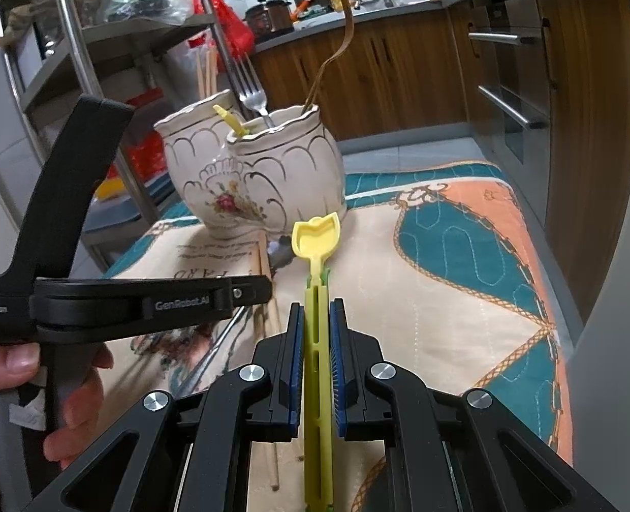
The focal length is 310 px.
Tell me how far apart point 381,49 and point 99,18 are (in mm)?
1333

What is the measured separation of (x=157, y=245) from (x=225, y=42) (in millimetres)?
803

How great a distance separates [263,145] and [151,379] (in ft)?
0.60

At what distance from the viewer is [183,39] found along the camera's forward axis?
795 millimetres

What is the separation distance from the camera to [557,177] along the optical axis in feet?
1.74

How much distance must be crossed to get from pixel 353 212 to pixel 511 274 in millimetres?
149

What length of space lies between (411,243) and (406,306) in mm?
59

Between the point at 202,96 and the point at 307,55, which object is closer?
the point at 202,96

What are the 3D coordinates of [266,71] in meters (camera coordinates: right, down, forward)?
(-0.276, -1.031, 1.530)

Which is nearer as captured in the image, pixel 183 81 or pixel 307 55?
pixel 183 81

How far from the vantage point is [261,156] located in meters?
0.22

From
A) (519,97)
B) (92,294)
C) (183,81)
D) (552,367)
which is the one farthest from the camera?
(183,81)

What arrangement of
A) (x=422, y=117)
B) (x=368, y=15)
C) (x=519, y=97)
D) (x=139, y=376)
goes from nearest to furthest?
1. (x=139, y=376)
2. (x=519, y=97)
3. (x=368, y=15)
4. (x=422, y=117)

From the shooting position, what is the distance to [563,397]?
97mm

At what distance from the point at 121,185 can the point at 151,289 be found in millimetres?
667

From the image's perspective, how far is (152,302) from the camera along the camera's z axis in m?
0.10

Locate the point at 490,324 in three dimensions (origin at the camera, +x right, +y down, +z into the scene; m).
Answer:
(0.091, 0.037, 0.142)

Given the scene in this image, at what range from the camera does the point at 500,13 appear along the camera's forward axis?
54.4 cm

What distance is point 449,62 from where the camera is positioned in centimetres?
127.8

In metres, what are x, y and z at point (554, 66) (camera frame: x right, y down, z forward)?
(0.474, -0.364, 0.394)

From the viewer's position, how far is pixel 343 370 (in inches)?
3.28

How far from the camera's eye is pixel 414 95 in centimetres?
145.2

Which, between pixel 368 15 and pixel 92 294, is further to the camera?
pixel 368 15
